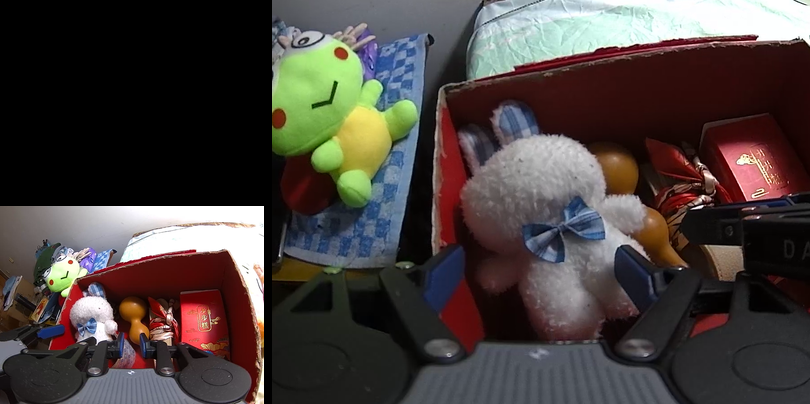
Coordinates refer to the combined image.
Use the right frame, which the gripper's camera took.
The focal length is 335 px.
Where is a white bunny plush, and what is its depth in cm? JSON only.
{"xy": [554, 185], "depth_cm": 16.7}
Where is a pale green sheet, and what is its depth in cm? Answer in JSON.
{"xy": [621, 10], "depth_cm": 46.0}
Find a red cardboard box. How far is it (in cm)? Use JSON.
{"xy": [621, 68], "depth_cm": 21.3}
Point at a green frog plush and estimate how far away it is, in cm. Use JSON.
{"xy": [321, 109], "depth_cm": 27.4}
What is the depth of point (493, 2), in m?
0.534
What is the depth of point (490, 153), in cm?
22.1
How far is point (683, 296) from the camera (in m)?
0.080
